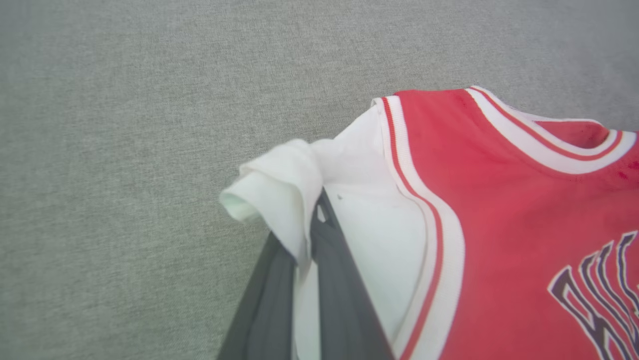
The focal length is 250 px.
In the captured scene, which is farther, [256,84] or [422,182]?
[256,84]

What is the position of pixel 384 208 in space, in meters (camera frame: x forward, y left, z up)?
(0.135, -0.037, -0.020)

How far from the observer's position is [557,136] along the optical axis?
172mm

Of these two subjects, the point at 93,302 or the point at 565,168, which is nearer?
the point at 93,302

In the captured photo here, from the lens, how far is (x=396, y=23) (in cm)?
20.7

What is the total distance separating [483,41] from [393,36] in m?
0.088

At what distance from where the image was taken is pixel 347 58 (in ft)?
0.610

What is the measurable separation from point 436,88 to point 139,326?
0.241 metres

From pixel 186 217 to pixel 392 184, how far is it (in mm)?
119

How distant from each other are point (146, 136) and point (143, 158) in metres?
0.015

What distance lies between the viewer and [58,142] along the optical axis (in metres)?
0.142

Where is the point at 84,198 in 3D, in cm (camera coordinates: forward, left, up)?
(13.3, 13.1, -1.5)

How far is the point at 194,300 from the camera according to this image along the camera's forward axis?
0.125 m

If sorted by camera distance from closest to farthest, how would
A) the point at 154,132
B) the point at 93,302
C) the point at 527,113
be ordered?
the point at 93,302
the point at 154,132
the point at 527,113

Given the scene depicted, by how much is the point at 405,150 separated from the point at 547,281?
0.115m

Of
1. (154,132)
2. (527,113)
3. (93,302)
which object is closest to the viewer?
(93,302)

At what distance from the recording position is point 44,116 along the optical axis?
0.146 metres

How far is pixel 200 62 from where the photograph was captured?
17.0cm

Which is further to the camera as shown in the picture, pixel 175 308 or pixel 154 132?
pixel 154 132

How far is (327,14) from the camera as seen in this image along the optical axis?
201 millimetres

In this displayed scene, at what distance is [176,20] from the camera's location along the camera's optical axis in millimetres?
182

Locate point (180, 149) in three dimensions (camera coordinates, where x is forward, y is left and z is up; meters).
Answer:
(0.148, 0.083, 0.014)
